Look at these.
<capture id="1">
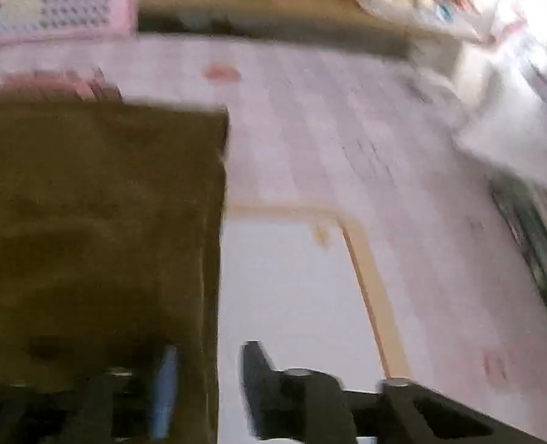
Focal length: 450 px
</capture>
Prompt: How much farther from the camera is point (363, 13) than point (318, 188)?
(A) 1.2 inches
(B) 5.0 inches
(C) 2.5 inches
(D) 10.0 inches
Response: D

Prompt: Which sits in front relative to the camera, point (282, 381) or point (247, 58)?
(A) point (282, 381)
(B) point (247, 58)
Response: A

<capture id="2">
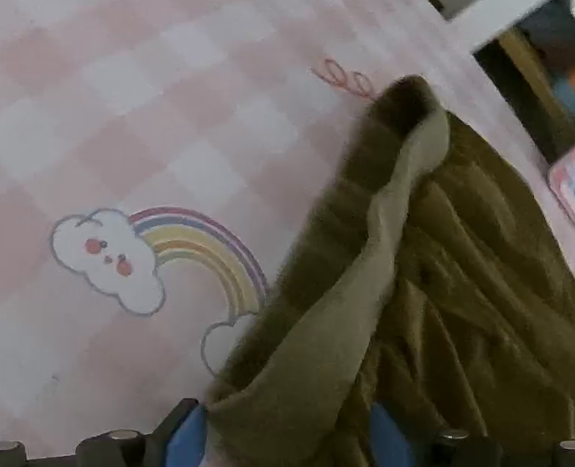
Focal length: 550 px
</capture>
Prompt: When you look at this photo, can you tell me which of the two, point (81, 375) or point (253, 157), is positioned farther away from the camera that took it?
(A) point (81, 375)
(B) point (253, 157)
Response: B

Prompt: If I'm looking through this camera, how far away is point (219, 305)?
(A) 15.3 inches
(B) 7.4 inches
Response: B

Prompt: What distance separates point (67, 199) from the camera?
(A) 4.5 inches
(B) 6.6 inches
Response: B

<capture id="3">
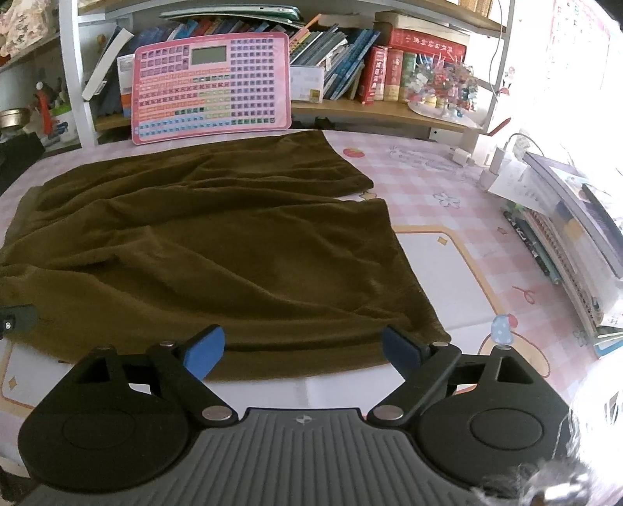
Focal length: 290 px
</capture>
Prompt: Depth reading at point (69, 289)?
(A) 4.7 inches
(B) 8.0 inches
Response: B

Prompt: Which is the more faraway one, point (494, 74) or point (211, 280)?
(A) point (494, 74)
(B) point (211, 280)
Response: A

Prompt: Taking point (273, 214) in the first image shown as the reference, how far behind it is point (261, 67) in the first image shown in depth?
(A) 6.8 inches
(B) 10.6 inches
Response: A

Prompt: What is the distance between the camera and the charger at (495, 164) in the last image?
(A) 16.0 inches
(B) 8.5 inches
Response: A

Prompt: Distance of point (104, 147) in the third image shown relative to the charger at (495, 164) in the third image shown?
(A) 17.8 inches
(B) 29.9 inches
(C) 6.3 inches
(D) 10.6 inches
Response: B

